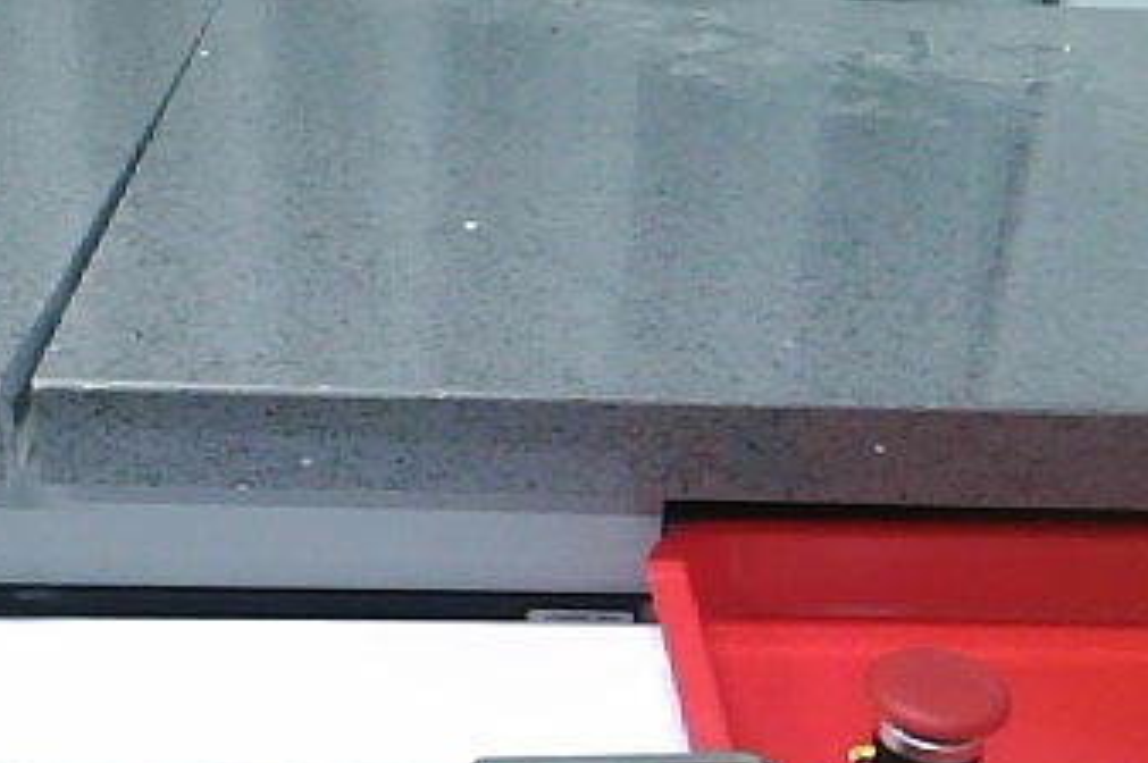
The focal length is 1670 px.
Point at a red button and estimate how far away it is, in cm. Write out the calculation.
Position in the image: (931, 693)
Endpoints: (870, 694), (1006, 694)
Apparent size = 1006 − 870 = 136 px
Physical size ≈ 3.6 cm
Depth = focal length × physical size ÷ apparent size = 1670 × 3.6 ÷ 136 = 44.2 cm
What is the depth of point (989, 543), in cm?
60.5
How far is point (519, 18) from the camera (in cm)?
104.5
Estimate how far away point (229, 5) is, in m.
1.038
